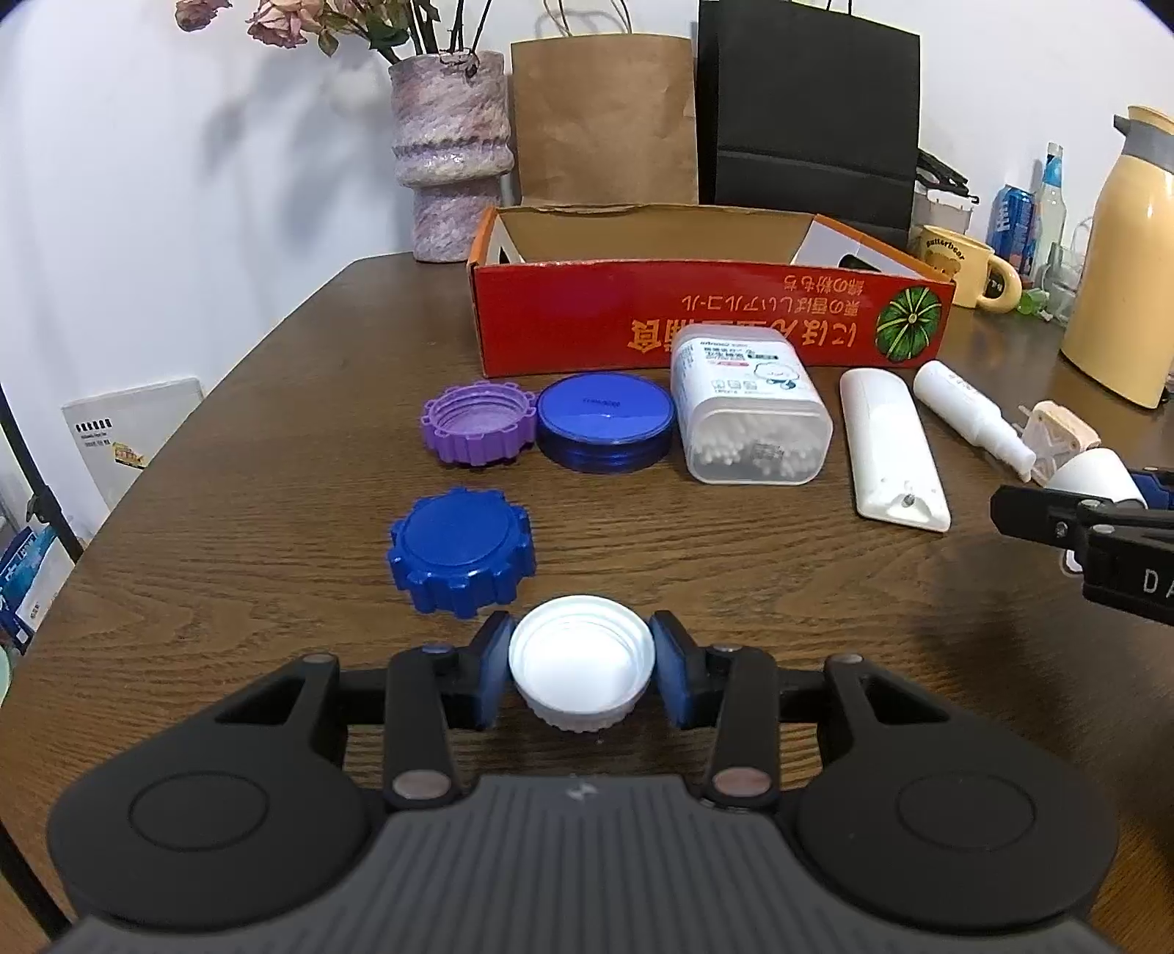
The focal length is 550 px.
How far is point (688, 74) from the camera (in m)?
0.48
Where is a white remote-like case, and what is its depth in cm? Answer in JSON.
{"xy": [894, 475], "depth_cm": 22.0}
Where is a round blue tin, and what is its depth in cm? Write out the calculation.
Position in the image: (605, 422)
Edges: (538, 422), (673, 422)
Size in the image = 673 − 538 = 135 px
Actual size ≈ 6.1 cm
Distance = focal length × actual size ÷ size in the image = 550 × 6.1 ÷ 135 = 24.9 cm
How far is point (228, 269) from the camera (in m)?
0.64
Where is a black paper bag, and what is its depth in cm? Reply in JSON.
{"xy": [808, 100], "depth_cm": 45.1}
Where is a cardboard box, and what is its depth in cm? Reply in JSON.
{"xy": [580, 286], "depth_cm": 29.0}
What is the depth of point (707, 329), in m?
0.27
